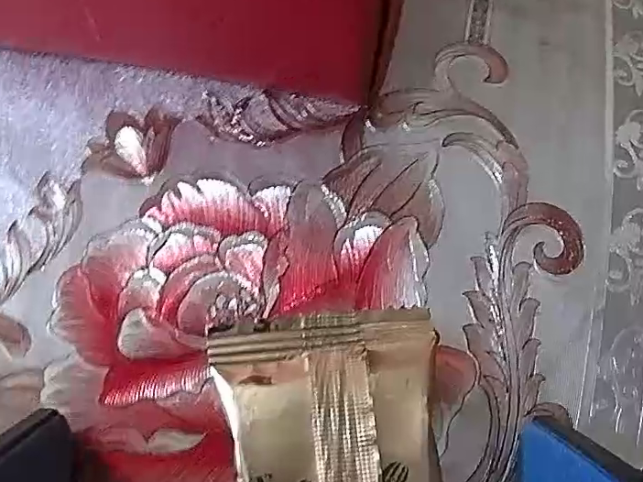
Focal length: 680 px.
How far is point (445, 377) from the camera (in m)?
0.154
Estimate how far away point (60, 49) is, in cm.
18.6
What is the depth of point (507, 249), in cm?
16.7
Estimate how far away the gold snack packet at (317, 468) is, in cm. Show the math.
True size ≈ 4.2 cm
Endpoints: (237, 477), (437, 455)
Size in the image = √((437 - 237)² + (477 - 455)²) = 201 px
Depth = focal length × true size / size in the image = 680 × 4.2 / 201 = 14.2 cm
